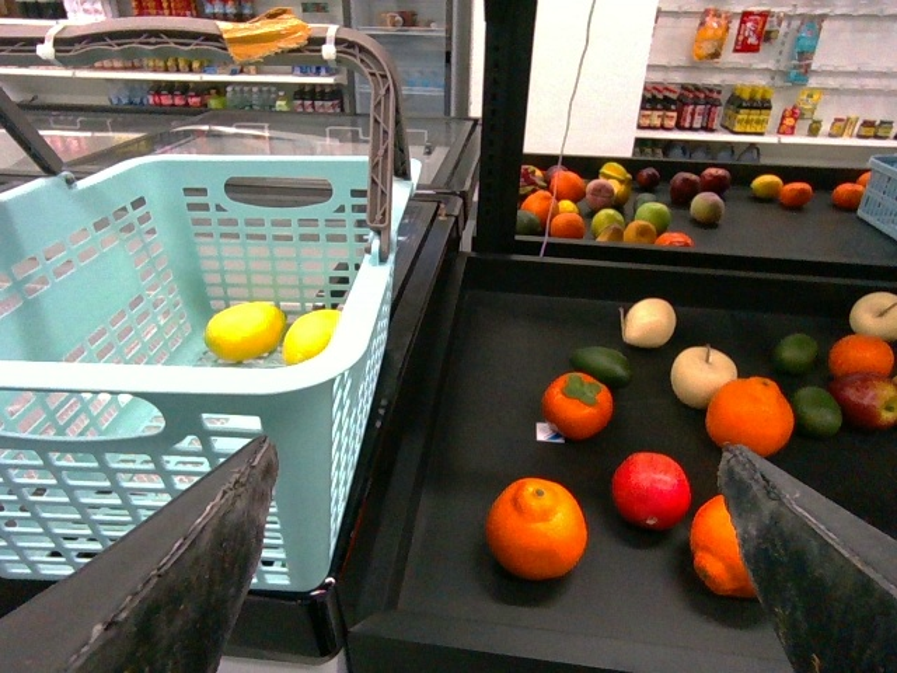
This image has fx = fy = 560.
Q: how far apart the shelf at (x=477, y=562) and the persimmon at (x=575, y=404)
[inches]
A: around 9.1 in
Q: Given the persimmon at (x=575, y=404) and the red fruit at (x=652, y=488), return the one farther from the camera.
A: the persimmon
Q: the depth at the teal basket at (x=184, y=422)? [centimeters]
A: around 24.0 cm
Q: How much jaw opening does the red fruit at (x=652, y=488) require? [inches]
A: around 3.1 in
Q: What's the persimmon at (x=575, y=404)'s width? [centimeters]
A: around 8.5 cm
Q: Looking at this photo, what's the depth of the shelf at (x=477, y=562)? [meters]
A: around 0.542 m
